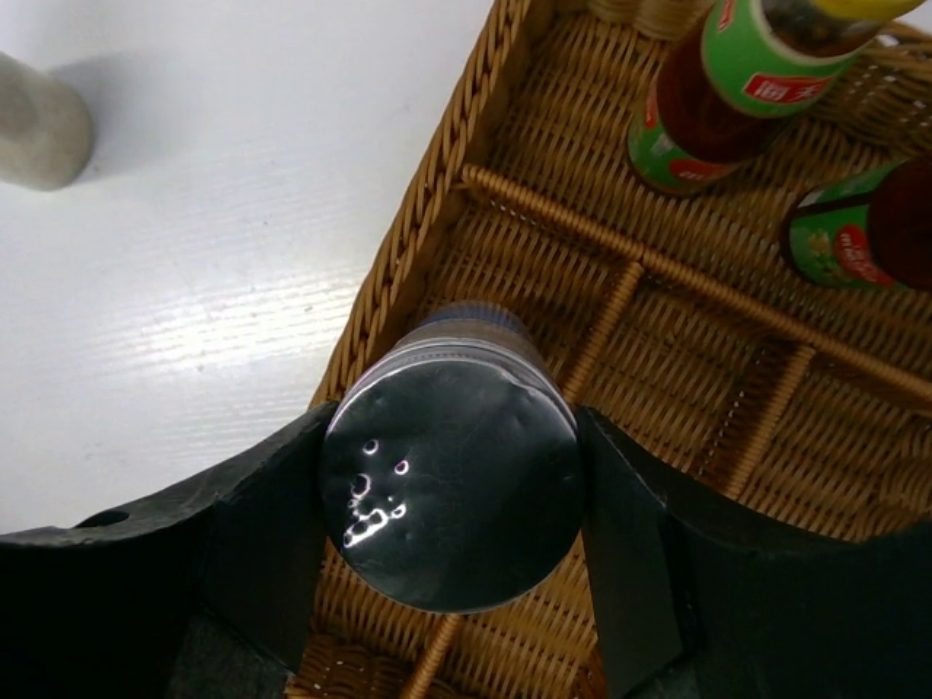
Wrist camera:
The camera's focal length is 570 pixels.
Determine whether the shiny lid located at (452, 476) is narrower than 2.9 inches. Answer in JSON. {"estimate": true}
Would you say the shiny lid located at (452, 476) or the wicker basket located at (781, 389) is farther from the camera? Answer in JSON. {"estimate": "wicker basket"}
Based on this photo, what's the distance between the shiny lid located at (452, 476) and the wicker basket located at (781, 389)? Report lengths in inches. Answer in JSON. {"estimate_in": 7.7}
